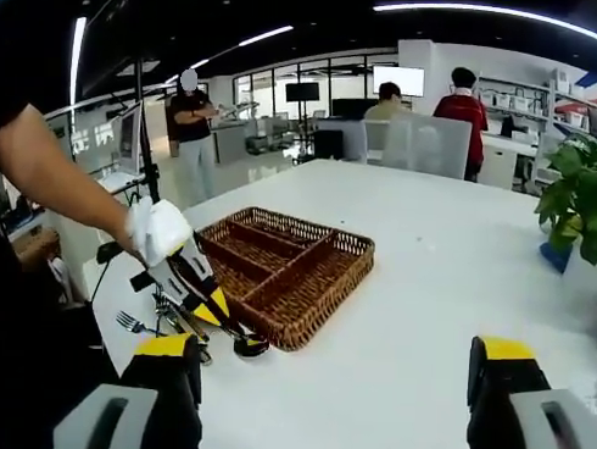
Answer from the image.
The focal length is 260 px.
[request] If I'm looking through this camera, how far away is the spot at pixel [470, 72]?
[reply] The spot at pixel [470, 72] appears at a camera distance of 63.6in.
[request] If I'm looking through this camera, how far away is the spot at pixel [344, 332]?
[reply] The spot at pixel [344, 332] appears at a camera distance of 13.5in.
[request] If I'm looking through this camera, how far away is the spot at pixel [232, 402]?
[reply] The spot at pixel [232, 402] appears at a camera distance of 9.9in.
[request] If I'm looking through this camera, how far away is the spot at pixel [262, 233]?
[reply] The spot at pixel [262, 233] appears at a camera distance of 21.2in.
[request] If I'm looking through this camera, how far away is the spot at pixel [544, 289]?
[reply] The spot at pixel [544, 289] appears at a camera distance of 12.3in.
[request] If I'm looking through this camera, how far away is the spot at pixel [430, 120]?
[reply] The spot at pixel [430, 120] appears at a camera distance of 42.1in.
